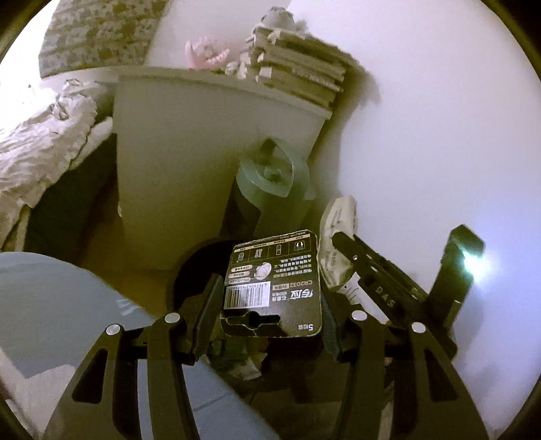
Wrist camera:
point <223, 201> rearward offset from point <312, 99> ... 14.8cm
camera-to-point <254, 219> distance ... 45.0cm
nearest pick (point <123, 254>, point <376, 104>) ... point <376, 104>
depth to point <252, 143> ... 53.2cm
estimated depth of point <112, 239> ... 77.4cm
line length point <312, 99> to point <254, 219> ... 37.0cm
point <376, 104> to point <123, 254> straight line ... 105.5cm
